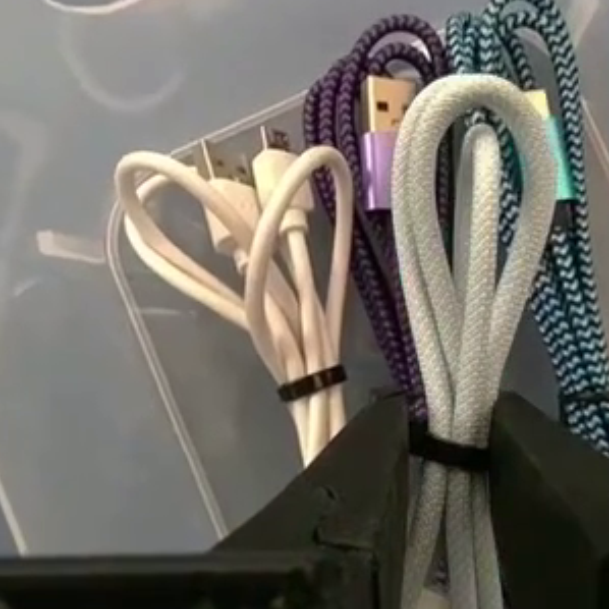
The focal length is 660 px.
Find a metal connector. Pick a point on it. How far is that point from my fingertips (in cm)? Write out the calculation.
Where the fingertips would meet: at (449, 419), depth ≈ 11.0 cm
Metal connector: at (390, 92), depth ≈ 13.3 cm
Forward = object depth − fingertip depth = 13.3 − 11.0 = 2.3 cm
Right of the fingertips ≈ -1.0 cm
Down from the fingertips ≈ -6.2 cm
Total distance = √(forward² + right² + down²) = √(2.3² + (-1.0)² + (-6.2)²) = 6.7 cm
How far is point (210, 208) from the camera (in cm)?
13.6
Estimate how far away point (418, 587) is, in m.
0.109
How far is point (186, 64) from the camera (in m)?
0.174
